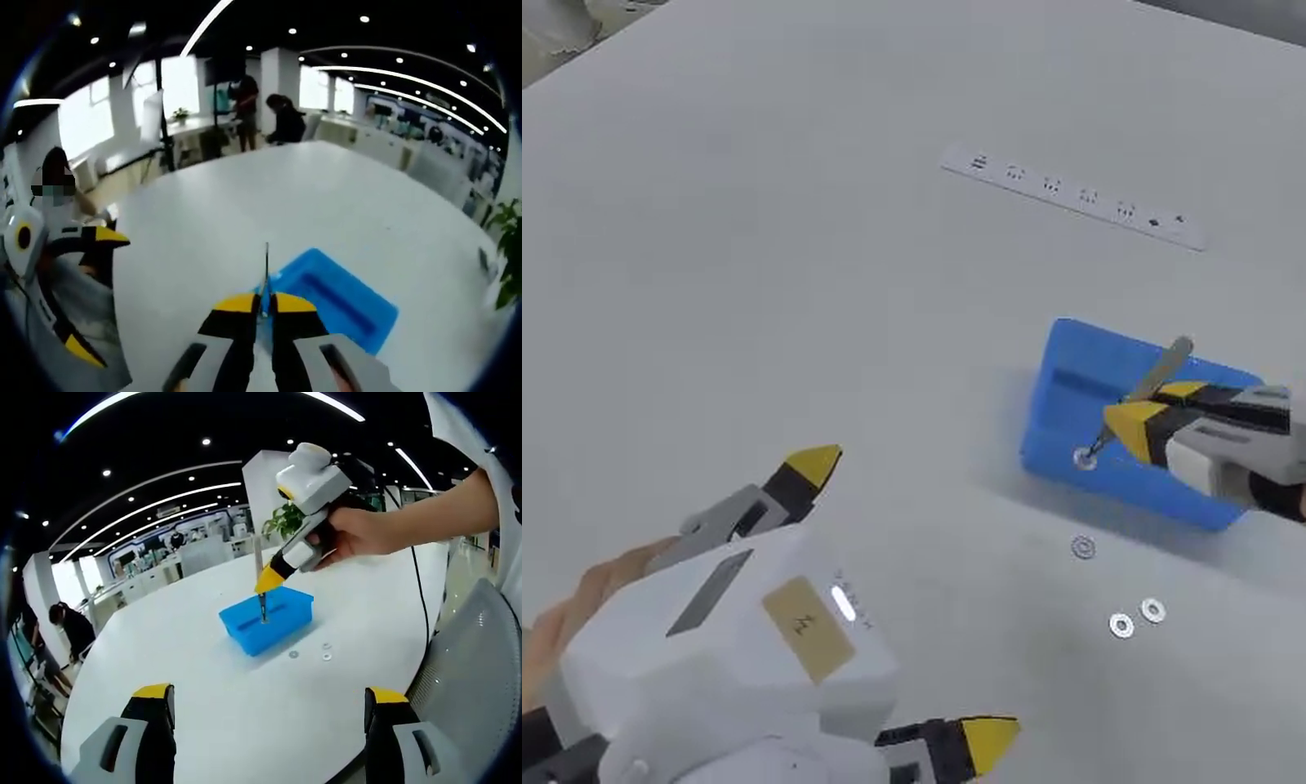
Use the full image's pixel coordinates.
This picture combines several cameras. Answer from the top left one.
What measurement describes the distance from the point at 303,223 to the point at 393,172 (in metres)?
0.663

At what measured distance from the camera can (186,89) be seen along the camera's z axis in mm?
3127

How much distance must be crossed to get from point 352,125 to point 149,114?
2.893m

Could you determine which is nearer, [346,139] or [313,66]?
[346,139]

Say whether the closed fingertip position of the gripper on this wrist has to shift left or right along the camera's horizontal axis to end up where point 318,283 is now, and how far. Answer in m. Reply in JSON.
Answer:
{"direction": "right", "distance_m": 0.084}

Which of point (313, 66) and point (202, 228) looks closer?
point (202, 228)

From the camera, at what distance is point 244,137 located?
2484mm

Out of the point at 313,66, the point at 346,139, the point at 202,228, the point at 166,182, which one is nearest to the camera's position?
the point at 202,228

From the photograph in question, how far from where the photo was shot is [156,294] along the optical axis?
224 mm

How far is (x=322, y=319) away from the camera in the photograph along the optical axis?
0.200 metres

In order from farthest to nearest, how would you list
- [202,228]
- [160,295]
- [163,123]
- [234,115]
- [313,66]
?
[313,66] > [234,115] > [163,123] > [202,228] > [160,295]

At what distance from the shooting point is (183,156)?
6.782 ft

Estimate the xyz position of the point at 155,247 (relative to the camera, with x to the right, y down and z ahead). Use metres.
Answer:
(-0.229, 0.084, 0.311)

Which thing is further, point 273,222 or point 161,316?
point 273,222

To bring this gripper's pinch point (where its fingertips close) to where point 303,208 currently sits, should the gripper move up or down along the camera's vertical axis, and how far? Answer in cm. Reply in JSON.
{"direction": "up", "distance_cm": 6.1}

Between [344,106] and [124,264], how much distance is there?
665.3 cm

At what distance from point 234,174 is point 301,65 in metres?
5.064

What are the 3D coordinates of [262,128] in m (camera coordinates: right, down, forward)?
(-0.012, -1.942, 3.934)

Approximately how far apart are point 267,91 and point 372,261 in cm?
408.1

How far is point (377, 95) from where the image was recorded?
397.1 cm

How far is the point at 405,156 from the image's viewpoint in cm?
181.1

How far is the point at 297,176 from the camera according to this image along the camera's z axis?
0.581 metres

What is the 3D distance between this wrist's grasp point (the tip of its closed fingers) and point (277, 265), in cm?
16.8

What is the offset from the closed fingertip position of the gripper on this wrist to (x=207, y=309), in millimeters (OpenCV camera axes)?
(-89, 90, 90)

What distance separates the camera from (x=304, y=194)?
487 mm

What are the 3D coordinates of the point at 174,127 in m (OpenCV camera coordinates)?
(-1.396, -1.262, 2.228)

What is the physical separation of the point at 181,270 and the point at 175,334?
12.1 centimetres
